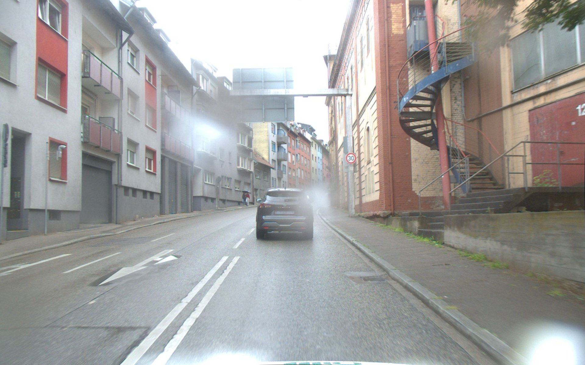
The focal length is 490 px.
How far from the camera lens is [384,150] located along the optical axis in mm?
19850

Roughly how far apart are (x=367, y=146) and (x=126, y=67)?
45.6 feet

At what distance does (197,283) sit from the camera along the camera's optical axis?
8594mm

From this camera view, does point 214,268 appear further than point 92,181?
No

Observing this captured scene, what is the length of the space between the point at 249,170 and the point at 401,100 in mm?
44781

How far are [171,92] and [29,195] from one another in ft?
76.9

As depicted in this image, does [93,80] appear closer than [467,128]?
No

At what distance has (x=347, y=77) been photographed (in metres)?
33.3

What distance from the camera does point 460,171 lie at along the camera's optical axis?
1638cm

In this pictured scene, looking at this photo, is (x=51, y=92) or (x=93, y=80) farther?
(x=93, y=80)

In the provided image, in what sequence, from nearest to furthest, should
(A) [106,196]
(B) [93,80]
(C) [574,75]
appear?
1. (C) [574,75]
2. (B) [93,80]
3. (A) [106,196]

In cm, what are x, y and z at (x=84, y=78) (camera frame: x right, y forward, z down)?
(-932, 2156, -425)

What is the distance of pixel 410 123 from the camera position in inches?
704

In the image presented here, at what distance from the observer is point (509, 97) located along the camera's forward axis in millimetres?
17133

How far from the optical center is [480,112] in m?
18.7

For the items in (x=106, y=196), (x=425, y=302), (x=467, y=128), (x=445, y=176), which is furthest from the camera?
(x=106, y=196)

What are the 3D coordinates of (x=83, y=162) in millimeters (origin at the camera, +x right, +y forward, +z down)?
(-9267, 21272, -701)

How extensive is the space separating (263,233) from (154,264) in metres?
4.49

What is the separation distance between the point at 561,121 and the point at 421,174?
5991 mm

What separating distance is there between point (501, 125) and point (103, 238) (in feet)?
50.1

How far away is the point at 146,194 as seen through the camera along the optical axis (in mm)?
31299

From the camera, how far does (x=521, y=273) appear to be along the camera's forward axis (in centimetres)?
810

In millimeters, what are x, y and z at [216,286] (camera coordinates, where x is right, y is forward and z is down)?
(-1342, 8132, 1693)
